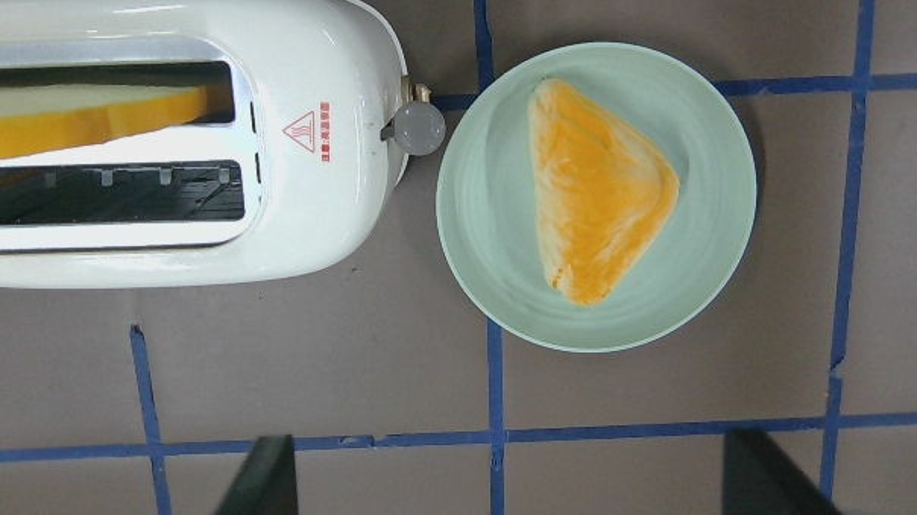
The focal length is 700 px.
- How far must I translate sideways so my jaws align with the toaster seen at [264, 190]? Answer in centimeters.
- left 9.3 cm
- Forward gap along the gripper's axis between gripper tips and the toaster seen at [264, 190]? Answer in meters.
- about 0.147 m
